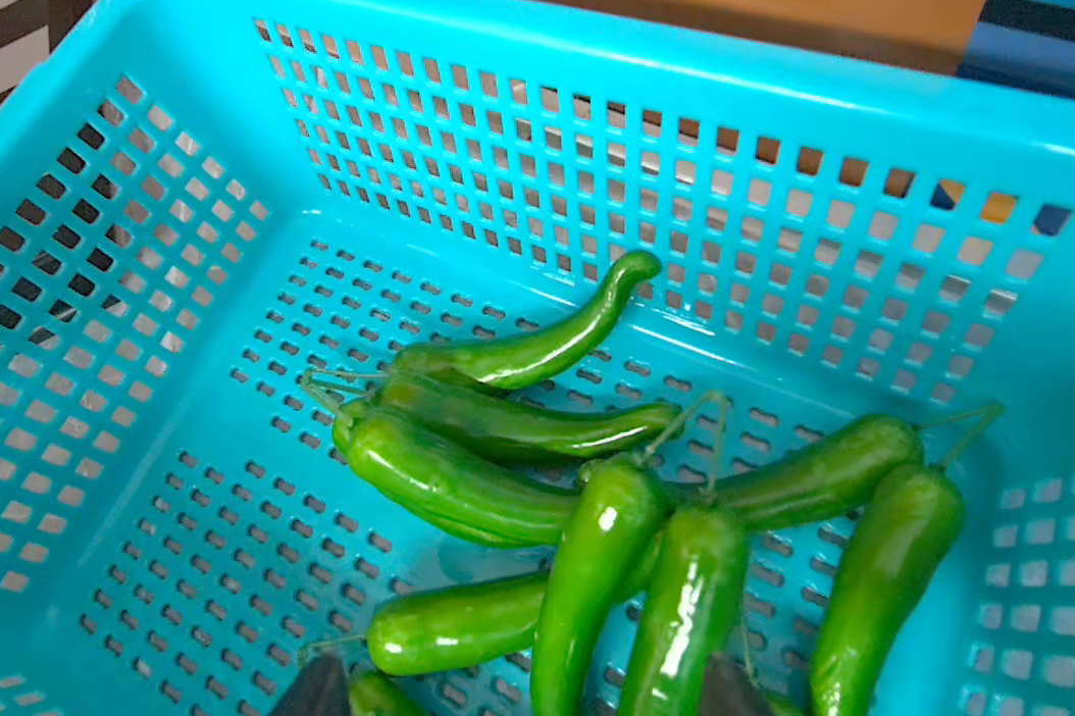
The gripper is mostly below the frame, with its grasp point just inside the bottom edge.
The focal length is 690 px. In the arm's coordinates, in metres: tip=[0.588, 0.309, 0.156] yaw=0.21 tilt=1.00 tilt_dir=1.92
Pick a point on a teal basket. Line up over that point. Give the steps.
Teal basket: at (620, 35)
Going straight down, the gripper lands at: (612, 713)
Gap right in the picture ≈ 0.022 m
Gap up in the picture ≈ 0.146 m
Picture right, in the arm's axes = (cos(yaw), sin(yaw)) = (cos(0.21), sin(0.21)) = (0.978, 0.208)
Picture up, in the arm's axes = (-sin(yaw), cos(yaw)) = (-0.208, 0.978)
Move = gap right · picture right + gap up · picture up = 0.022 · (0.978, 0.208) + 0.146 · (-0.208, 0.978) = (-0.009, 0.147) m
Target = tip + move = (0.588, 0.309) + (-0.009, 0.147) = (0.579, 0.456) m
Distance to move = √((-0.009)² + 0.147²) = 0.147 m
Lined up to begin with (within 0.02 m)? 0.147 ≥ 0.02, so no
